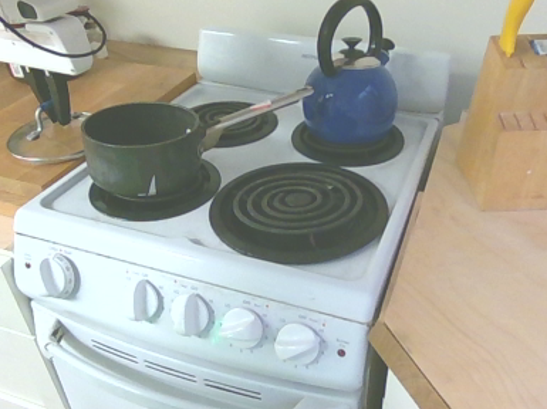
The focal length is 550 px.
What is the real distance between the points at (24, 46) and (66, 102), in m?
0.099
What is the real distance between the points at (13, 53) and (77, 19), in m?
0.134
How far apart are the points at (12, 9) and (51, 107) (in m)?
0.176
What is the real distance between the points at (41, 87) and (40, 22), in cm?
14.7
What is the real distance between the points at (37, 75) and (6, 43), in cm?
6.0
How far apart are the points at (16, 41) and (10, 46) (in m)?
0.019
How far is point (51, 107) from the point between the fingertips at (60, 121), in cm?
2.5
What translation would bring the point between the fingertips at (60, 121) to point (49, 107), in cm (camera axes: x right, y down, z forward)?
-1.3, -2.1, -1.2
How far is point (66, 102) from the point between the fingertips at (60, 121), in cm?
4.3
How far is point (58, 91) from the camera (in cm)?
83.1
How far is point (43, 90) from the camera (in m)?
0.853
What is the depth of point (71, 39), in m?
0.751
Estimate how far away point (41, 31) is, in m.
0.755
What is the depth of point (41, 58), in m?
0.789
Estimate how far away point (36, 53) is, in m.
0.789
